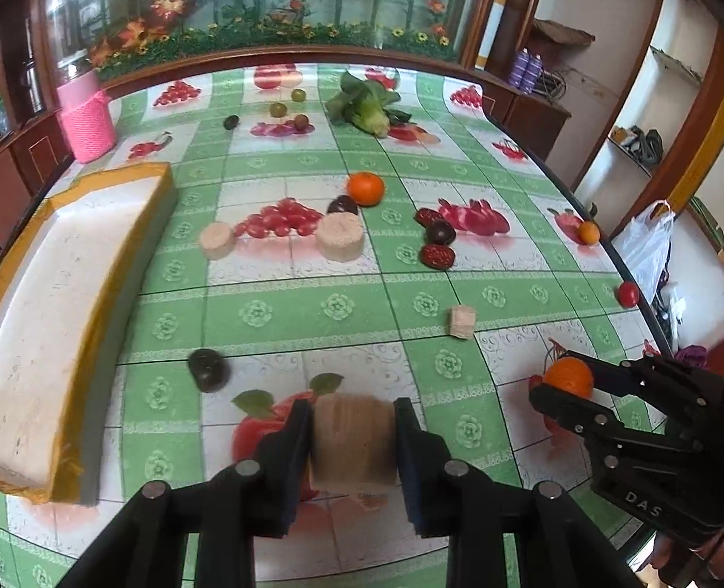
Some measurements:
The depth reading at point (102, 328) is 144 mm.
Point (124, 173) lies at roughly 234 mm from the camera.
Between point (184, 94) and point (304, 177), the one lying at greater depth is point (184, 94).
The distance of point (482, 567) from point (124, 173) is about 368 mm.
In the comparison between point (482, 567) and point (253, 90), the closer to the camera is point (482, 567).
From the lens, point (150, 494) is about 55 mm away.
